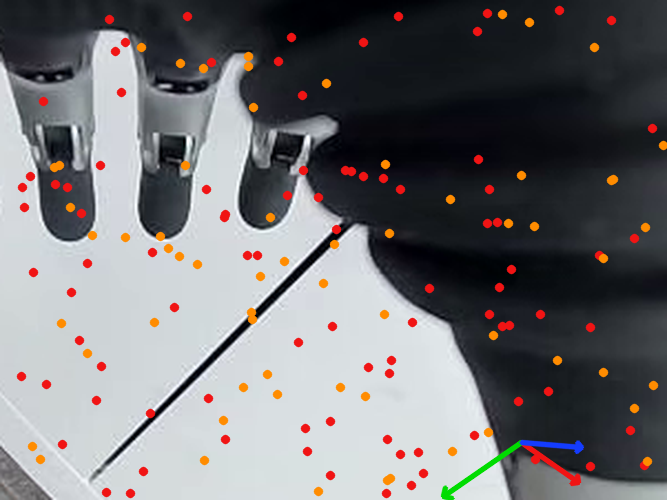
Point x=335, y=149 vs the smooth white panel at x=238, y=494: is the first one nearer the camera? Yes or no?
Yes.
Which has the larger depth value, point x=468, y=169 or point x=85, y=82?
Point x=85, y=82.
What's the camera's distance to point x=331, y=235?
25.6 cm.
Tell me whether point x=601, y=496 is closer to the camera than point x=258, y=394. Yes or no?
Yes.
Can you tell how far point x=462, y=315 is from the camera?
7.4 cm.
